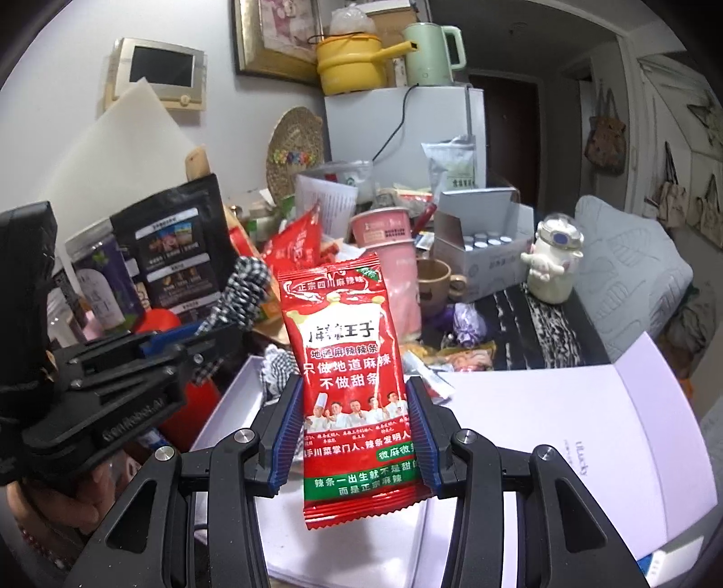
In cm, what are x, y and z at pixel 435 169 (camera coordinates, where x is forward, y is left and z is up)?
(43.6, -14.2, 24.8)

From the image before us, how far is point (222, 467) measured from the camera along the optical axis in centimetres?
6.1

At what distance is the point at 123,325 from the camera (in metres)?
0.206

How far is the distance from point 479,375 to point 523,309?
0.262 meters

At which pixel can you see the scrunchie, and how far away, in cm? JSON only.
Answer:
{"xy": [241, 289], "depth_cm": 16.9}

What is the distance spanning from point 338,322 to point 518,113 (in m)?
3.810

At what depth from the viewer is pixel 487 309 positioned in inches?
17.71

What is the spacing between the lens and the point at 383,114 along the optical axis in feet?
2.307

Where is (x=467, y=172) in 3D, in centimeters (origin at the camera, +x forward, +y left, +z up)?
(48.9, -22.9, 27.9)

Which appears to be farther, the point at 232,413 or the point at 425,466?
the point at 232,413

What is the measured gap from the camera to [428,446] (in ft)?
0.251

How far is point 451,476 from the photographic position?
0.212 feet

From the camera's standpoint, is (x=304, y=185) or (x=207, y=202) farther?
(x=304, y=185)

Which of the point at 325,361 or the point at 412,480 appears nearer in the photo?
the point at 412,480

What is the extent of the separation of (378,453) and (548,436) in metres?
0.182

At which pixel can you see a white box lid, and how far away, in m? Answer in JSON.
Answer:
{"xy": [542, 407], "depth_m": 0.203}

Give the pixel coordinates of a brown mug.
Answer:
(433,276)

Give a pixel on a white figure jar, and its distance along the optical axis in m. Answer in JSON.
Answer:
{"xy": [553, 262], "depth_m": 0.385}

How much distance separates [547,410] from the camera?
0.198 metres

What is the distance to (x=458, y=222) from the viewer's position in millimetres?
393

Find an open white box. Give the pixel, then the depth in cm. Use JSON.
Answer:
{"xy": [230, 398], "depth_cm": 27.9}

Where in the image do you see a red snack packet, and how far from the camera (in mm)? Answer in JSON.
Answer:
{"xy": [350, 362], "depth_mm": 122}

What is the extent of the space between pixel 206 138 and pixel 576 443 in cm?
75.9
